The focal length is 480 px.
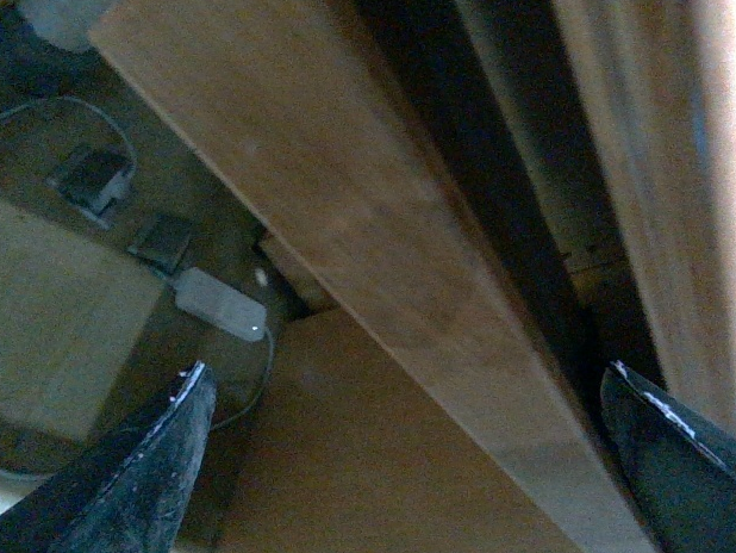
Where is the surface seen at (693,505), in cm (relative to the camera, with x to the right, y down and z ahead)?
(5.1, 3.6, 7.4)

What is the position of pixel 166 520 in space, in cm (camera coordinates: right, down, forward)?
(-3.4, 4.1, 8.0)

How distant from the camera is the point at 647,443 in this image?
0.084m

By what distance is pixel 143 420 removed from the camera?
0.076m

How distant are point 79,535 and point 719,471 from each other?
0.292 ft

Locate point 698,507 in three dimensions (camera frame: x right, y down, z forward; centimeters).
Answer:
(5.1, 3.6, 7.3)

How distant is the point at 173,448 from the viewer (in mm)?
79

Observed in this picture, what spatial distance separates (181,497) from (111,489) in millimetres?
21

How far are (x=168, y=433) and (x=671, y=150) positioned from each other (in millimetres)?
100

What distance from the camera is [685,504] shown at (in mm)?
76

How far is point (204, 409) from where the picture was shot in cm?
8.9

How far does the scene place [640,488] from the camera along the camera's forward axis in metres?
0.084

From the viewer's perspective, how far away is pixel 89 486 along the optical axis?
0.210 ft

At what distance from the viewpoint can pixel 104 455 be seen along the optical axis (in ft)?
0.224

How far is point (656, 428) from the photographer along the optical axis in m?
0.081
